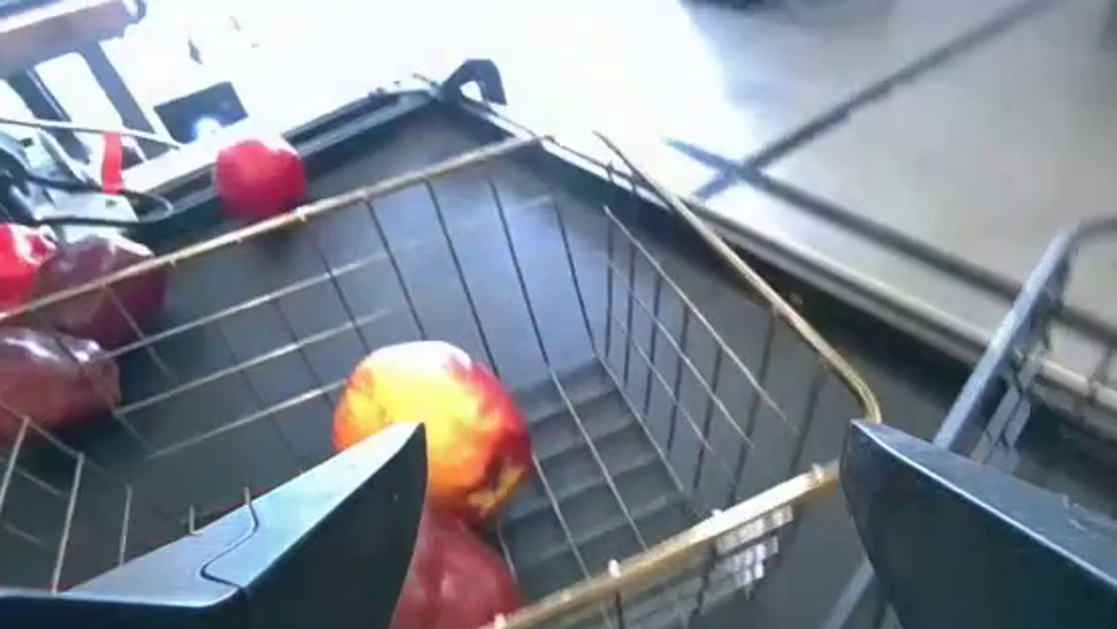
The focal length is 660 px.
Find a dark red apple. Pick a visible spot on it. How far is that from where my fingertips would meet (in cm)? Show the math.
Where the fingertips would meet: pixel (656, 463), depth ≈ 10.9 cm
Dark red apple: pixel (260, 177), depth ≈ 50.3 cm
Forward = object depth − fingertip depth = 50.3 − 10.9 = 39.4 cm
Right of the fingertips ≈ -26.6 cm
Down from the fingertips ≈ -15.2 cm
Distance = √(forward² + right² + down²) = √(39.4² + (-26.6)² + (-15.2)²) = 49.9 cm
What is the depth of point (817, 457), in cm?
33.2
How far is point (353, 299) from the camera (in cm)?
47.6
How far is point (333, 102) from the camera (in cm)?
67.6
